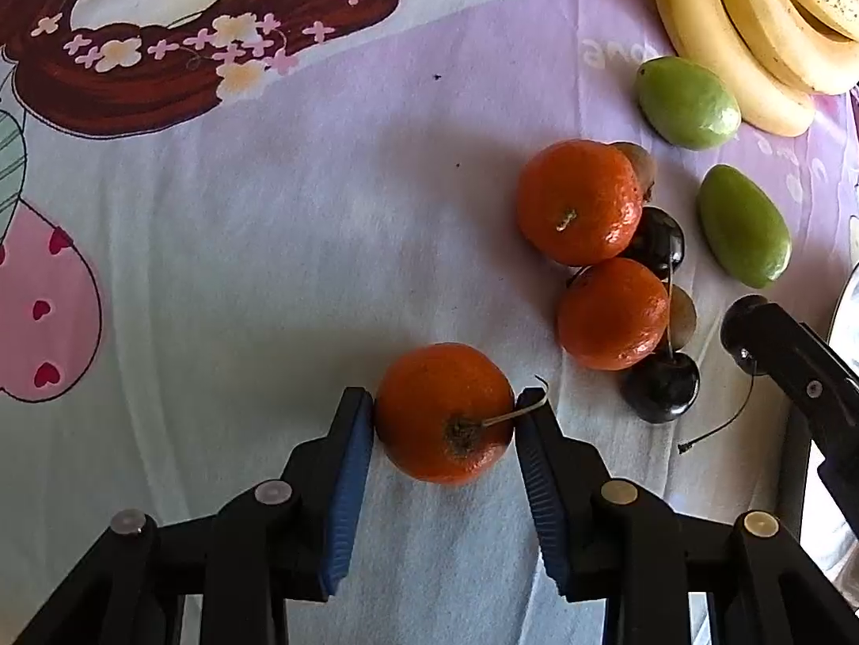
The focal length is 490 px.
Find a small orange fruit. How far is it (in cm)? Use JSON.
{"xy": [580, 196], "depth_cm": 13.4}
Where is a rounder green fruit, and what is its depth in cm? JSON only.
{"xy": [747, 235], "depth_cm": 17.0}
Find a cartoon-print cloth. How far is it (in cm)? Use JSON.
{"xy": [180, 106], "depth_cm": 13.0}
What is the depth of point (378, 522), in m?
0.13
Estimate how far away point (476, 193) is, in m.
0.16
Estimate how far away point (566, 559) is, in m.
0.07
